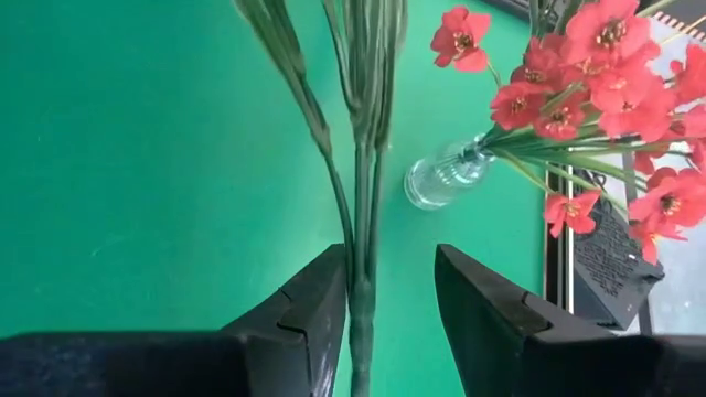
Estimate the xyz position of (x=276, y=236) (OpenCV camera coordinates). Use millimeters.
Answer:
(-89, 41, 393)

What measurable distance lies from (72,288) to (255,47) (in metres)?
0.332

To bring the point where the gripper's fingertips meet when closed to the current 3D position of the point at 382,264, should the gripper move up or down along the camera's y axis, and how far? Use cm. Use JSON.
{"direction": "down", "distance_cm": 5.7}

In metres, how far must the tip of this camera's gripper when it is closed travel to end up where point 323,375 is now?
0.041

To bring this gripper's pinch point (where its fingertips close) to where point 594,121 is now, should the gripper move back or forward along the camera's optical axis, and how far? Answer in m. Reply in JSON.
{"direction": "forward", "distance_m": 0.084}

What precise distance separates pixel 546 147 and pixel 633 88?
8.9 cm

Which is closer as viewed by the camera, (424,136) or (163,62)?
(163,62)

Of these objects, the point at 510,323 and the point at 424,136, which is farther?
the point at 424,136

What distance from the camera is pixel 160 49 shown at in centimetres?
41.5

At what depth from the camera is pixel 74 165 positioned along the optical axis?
35.3 centimetres

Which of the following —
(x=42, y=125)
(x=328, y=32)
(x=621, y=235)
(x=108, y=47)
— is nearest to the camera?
(x=42, y=125)

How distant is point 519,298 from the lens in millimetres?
71

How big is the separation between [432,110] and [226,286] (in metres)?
0.356

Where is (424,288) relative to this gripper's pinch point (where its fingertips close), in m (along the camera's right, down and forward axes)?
(0.069, 0.088, 0.318)

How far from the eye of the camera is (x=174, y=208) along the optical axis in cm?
37.0

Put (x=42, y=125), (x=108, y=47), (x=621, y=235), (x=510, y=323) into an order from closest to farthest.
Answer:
(x=510, y=323), (x=42, y=125), (x=108, y=47), (x=621, y=235)

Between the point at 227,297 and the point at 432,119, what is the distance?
351mm

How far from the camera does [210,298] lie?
35.6 cm

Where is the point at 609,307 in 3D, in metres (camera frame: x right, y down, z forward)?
(0.600, 0.256, 0.839)

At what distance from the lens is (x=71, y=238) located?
0.335 m

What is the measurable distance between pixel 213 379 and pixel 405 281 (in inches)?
15.83

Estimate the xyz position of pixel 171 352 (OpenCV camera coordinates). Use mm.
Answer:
(-18, 15, 34)

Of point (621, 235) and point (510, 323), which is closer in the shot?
point (510, 323)

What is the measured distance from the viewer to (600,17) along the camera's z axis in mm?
153

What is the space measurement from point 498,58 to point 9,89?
0.625 meters

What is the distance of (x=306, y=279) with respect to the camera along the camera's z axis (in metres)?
0.079

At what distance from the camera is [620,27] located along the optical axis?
0.153 m
